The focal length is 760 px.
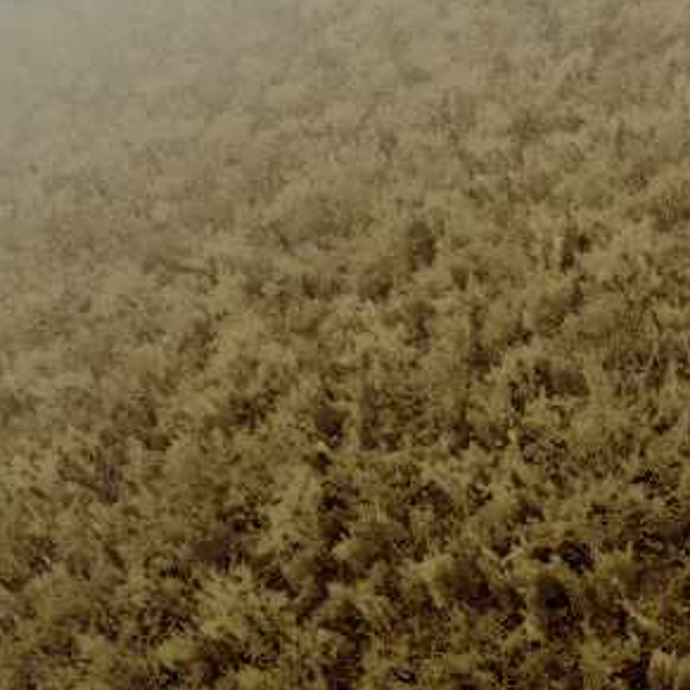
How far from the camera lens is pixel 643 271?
5.05 metres

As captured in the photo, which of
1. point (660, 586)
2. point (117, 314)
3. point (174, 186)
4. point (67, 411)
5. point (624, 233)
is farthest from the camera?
point (174, 186)

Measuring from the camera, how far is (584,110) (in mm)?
7412

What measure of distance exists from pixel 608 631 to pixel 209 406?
11.5 ft

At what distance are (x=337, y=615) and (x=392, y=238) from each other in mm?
3409

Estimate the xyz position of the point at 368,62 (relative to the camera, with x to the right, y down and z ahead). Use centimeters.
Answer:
(39, -361, 1040)

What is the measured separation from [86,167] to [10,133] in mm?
4824

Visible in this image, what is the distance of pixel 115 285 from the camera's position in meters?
7.92

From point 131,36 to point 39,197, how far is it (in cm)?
637

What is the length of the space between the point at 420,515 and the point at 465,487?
0.34 metres

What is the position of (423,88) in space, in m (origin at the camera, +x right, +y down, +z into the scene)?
(0.96, -2.88, 9.04)

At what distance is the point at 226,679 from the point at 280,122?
7.92m

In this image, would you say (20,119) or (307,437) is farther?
(20,119)

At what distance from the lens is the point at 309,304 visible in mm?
6838

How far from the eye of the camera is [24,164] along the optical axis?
1362 cm

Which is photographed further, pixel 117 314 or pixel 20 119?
pixel 20 119

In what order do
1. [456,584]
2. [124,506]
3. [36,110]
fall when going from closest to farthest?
[456,584] → [124,506] → [36,110]

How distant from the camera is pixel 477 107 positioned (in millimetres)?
8259

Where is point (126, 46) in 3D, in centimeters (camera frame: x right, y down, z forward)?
(-442, -613, 1738)

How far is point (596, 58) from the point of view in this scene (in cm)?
878

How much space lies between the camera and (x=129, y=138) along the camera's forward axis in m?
11.6

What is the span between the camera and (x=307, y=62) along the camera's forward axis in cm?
1247

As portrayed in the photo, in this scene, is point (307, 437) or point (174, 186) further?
point (174, 186)
